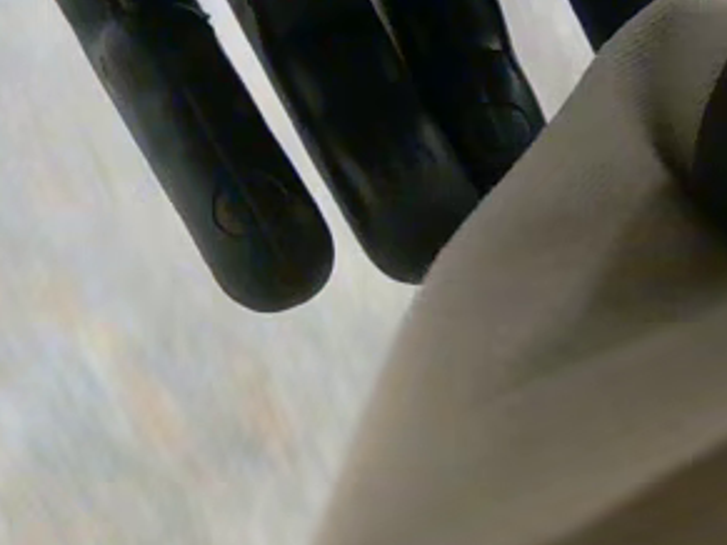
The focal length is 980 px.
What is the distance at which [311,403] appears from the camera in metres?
0.61

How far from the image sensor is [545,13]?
0.65 metres

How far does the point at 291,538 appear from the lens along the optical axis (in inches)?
24.10

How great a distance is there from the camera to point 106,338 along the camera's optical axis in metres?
0.60

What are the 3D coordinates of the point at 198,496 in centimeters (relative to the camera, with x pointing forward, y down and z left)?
(61.0, 13.4, 9.6)

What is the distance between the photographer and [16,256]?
59.9cm

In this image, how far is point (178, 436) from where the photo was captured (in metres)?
0.61

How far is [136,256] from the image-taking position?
60.3 centimetres

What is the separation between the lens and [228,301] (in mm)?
610

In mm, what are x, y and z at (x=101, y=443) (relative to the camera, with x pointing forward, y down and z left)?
(607, 101, 151)

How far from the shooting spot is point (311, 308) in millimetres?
613

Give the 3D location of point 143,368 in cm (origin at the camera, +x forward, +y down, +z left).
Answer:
(60.7, 5.7, 12.6)
